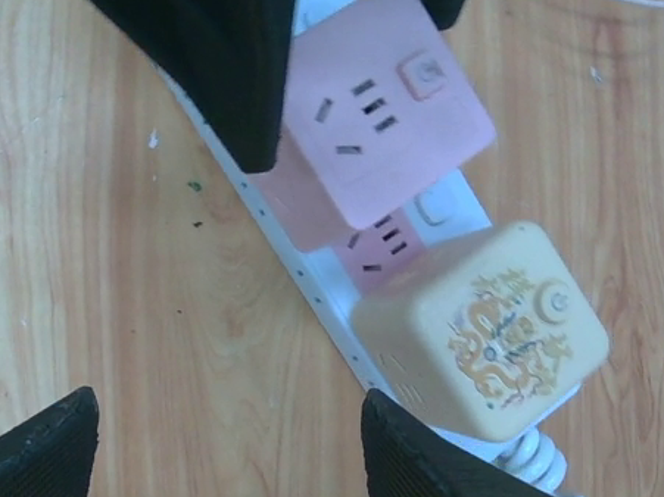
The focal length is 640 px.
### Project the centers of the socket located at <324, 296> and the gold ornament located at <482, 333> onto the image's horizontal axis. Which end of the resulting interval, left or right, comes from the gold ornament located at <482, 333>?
right

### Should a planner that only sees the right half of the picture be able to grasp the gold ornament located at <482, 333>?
yes

